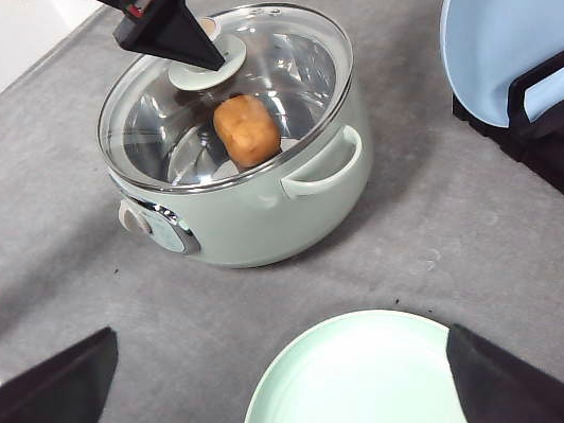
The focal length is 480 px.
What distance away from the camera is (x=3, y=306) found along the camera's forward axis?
20.88 inches

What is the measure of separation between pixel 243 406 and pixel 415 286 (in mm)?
177

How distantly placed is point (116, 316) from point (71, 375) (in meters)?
0.410

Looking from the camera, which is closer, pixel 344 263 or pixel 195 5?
pixel 344 263

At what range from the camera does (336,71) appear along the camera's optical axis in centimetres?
40.6

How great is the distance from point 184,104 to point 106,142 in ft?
0.323

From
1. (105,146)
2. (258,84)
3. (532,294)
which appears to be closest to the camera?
(532,294)

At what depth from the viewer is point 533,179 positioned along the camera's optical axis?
1.465 feet

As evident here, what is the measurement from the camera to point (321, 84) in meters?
0.451

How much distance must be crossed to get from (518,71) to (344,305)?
0.274 m

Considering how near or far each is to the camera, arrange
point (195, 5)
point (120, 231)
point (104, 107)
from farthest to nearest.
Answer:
point (195, 5)
point (120, 231)
point (104, 107)

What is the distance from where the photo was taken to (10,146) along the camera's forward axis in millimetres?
718

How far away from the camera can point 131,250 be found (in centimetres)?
52.9

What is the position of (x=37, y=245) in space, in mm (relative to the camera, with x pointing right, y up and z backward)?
(-291, -41, -575)

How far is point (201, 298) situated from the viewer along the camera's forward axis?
466mm

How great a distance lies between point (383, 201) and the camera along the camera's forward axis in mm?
477

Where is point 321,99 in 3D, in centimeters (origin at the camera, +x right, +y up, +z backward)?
(3.8, 10.7, -46.0)

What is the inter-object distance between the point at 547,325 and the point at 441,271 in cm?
8.9

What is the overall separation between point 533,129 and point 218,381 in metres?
0.367

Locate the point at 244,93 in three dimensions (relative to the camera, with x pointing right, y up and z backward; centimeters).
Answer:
(-3.9, 12.3, -50.4)

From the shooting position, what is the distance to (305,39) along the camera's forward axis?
0.452 metres

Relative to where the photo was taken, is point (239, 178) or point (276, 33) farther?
point (276, 33)

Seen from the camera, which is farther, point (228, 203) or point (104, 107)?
point (104, 107)
